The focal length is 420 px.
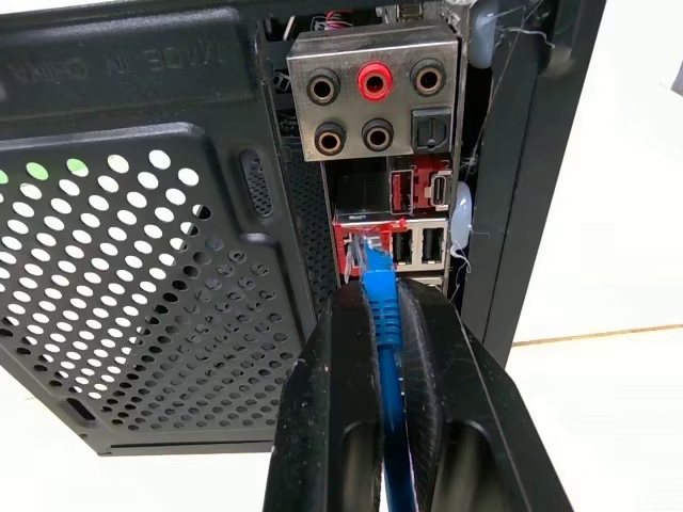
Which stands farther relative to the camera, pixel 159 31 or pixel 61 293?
pixel 61 293

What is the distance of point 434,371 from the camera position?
0.207ft

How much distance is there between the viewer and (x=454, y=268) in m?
0.132

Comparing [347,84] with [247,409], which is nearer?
[347,84]

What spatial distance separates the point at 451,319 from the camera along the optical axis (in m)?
0.074

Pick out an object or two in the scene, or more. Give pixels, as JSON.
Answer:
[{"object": "blue ethernet cable", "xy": [384, 308]}]

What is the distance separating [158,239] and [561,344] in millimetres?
213

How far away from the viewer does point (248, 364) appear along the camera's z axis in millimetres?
161

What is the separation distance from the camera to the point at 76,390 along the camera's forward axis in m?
0.173

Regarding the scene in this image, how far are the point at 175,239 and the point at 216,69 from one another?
5.0cm

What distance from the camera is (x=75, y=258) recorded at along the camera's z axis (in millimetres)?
123

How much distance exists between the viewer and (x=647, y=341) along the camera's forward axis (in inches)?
8.87

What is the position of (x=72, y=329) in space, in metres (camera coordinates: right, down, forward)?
(-0.091, 0.026, 0.144)

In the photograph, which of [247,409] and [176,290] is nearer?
[176,290]

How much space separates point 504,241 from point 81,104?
112 mm

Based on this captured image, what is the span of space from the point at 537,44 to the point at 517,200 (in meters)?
0.040

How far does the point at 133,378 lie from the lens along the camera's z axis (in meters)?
0.167

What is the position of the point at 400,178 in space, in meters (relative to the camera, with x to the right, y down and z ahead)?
(0.017, -0.020, 0.110)
